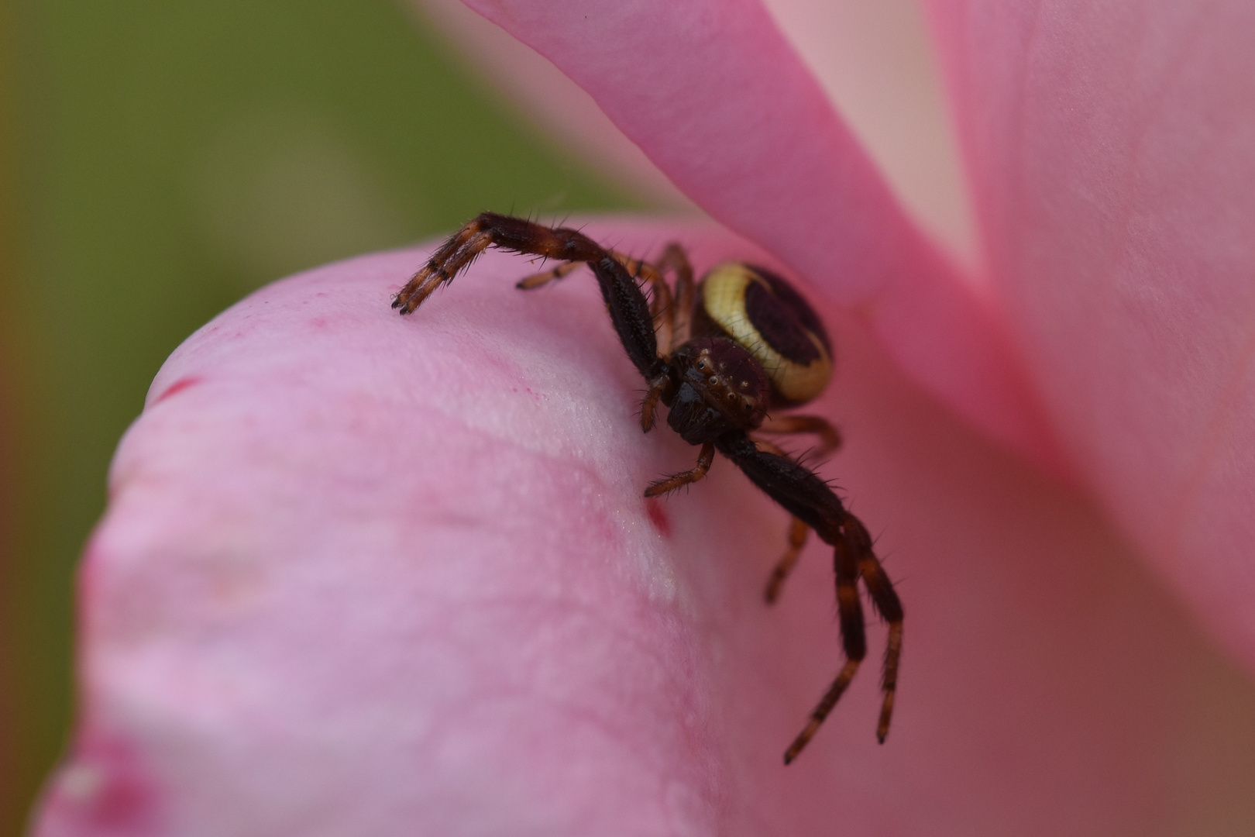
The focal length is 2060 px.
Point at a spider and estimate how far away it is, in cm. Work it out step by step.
Position in the image: (720, 397)
Edge pixels: (489, 212), (900, 652)
Apparent size = √((900 − 489)² + (652 − 212)²) = 602 px
Actual size ≈ 1.4 cm
Depth = focal length × actual size / apparent size = 2060 × 1.4 / 602 = 4.8 cm
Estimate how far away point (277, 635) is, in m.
0.033
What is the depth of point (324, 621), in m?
0.033
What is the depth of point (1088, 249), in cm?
4.0
